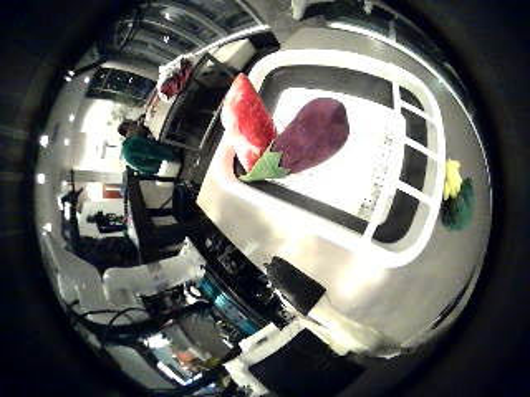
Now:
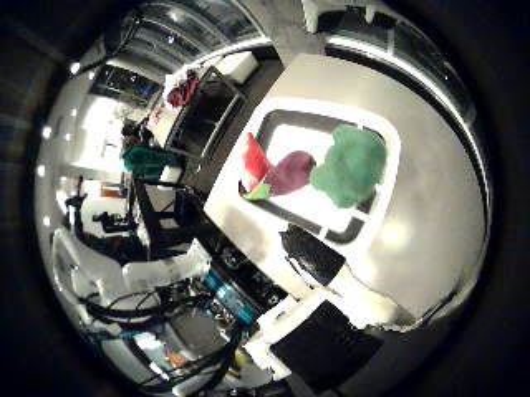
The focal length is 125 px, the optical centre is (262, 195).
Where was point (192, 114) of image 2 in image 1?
[190, 107]
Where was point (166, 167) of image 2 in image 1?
[164, 162]
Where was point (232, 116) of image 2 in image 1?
hidden
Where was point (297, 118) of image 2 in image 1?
[309, 75]
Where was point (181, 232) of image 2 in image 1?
[174, 230]
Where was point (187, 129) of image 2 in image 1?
[187, 124]
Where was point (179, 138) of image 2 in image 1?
[176, 131]
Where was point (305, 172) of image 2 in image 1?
[338, 125]
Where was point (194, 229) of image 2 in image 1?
[193, 225]
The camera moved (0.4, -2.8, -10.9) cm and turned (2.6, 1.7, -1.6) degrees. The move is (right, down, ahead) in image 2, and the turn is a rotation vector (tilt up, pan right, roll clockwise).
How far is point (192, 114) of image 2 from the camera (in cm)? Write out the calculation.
Match in image 1: (190, 107)
Lens distortion: too large to triangulate
Depth ≈ 178.2 cm
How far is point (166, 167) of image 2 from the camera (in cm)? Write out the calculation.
Match in image 1: (164, 162)
Lens distortion: too large to triangulate
Depth ≈ 157.5 cm
